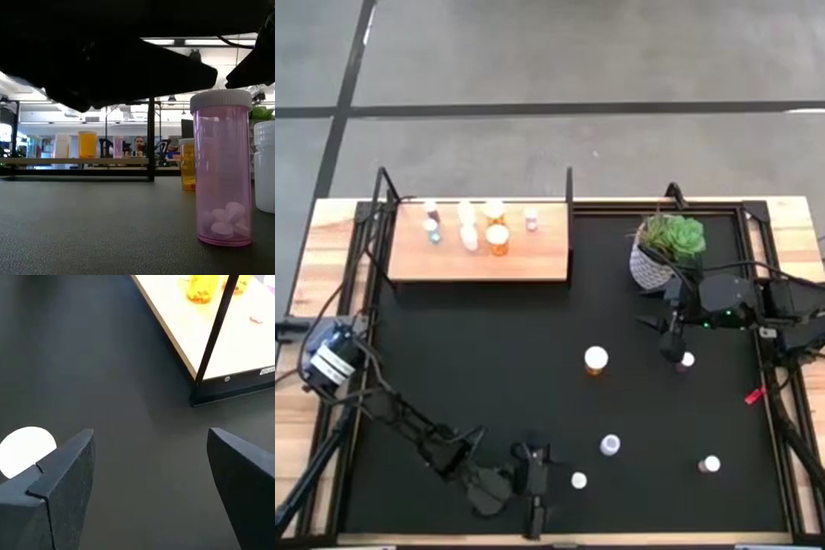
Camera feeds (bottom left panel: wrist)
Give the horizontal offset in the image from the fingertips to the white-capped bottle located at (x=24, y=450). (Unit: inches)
Best guess: 4.9 in left.
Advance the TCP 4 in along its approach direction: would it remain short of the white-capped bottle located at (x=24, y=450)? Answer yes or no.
yes
